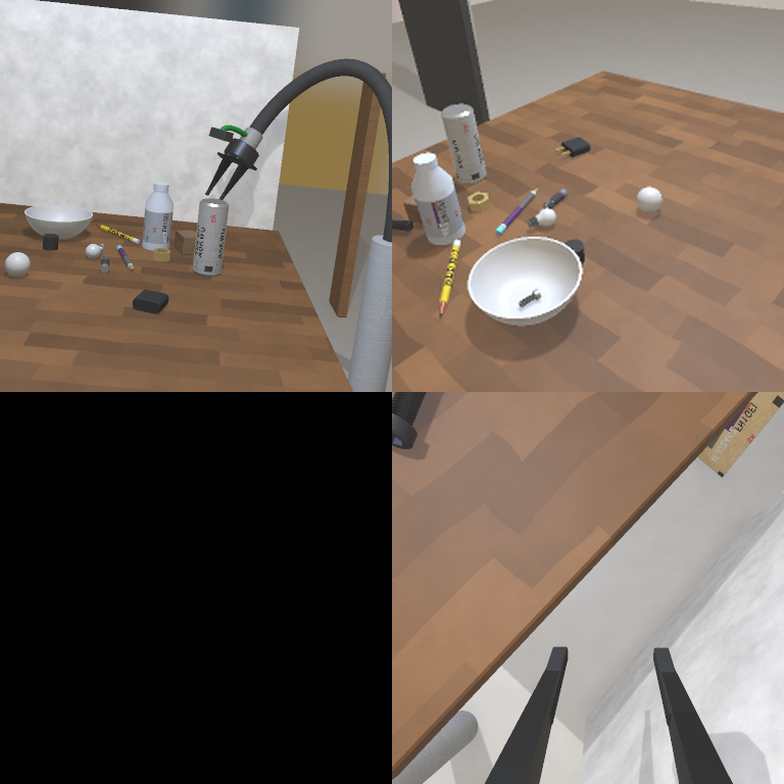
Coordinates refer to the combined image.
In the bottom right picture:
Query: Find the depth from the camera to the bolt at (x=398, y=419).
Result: 20.2 cm
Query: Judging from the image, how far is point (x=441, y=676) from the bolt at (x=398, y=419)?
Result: 17.7 cm
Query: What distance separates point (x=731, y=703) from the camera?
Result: 23.9 cm
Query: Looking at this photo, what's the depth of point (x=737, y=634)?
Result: 33.1 cm
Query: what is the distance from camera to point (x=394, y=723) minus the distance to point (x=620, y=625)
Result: -62.8 cm
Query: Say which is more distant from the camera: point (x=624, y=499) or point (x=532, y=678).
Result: point (x=532, y=678)
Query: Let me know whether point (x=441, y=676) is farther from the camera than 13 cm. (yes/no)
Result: yes
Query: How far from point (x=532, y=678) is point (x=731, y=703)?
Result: 64.4 cm
